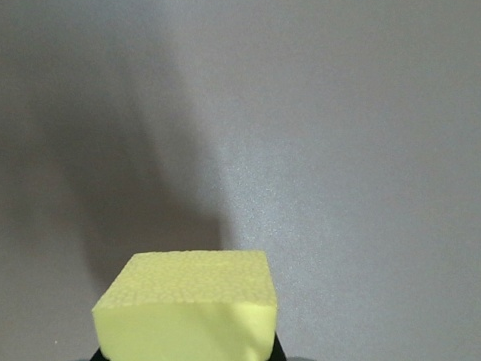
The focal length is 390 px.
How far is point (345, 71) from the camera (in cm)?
22.4
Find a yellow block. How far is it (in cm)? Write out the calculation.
Position in the image: (185, 318)
Opposite edges: (99, 342), (272, 342)
Apparent span = 272 - 99 = 173 px
Physical span ≈ 5.4 cm
Distance = focal length · physical span / apparent span = 390 · 5.4 / 173 = 12.2 cm
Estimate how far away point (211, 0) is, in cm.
21.4
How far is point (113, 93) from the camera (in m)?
0.215
